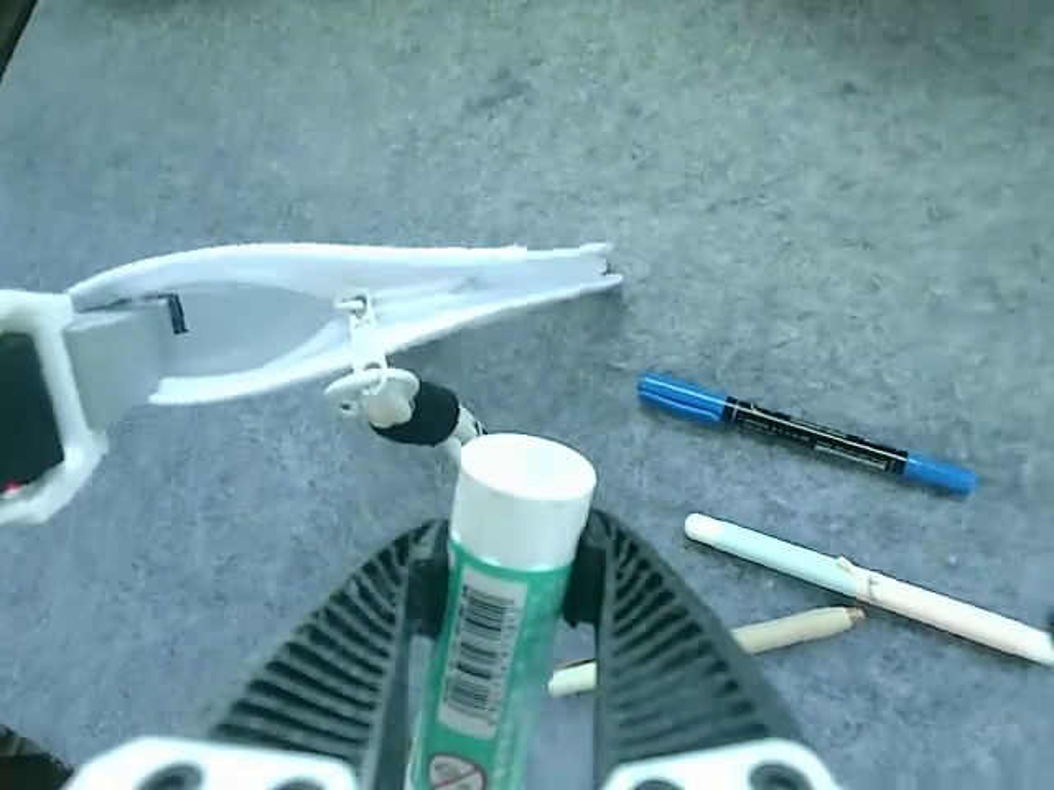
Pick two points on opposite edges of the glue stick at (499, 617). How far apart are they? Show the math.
Actual size ≈ 1.8 cm
Endpoints: (447, 608), (556, 627)
Size in the image = √((556 - 447)² + (627 - 608)²) = 111 px
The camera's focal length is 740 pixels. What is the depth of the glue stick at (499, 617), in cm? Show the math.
Distance = focal length × actual size / size in the image = 740 × 1.8 / 111 = 12.0 cm
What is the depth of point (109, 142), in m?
0.494
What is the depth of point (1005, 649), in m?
0.269
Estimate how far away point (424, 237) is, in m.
0.395
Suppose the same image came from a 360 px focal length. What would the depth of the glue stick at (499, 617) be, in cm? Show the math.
Distance = focal length × actual size / size in the image = 360 × 1.8 / 111 = 5.8 cm
